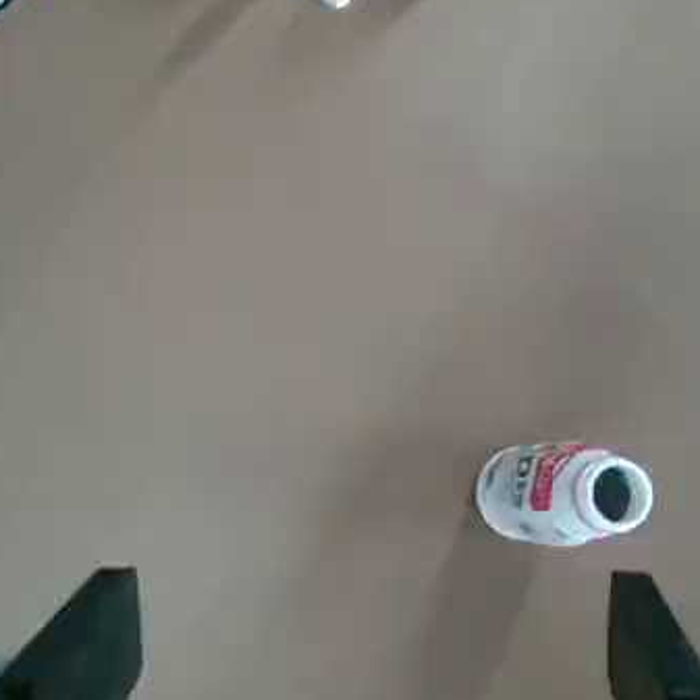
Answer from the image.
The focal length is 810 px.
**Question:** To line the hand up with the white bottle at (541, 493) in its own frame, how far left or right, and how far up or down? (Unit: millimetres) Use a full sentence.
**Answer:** To center the white bottle at (541, 493) on the tool axis, the gripper moves 70mm to the right and 85mm down.

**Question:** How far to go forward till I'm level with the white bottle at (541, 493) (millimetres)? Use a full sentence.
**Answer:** The forward distance from the fingertips along the gripper's axis to the white bottle at (541, 493) is 297mm.

